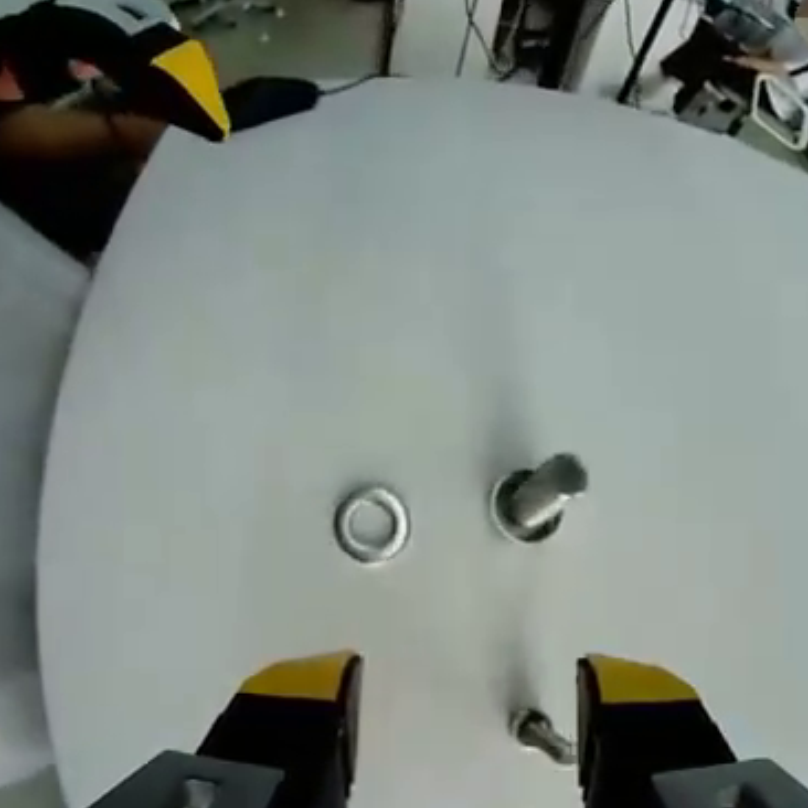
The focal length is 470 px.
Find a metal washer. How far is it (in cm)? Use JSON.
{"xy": [383, 500], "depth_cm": 22.2}
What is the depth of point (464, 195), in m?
0.301
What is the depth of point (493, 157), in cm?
32.3
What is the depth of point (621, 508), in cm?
23.7
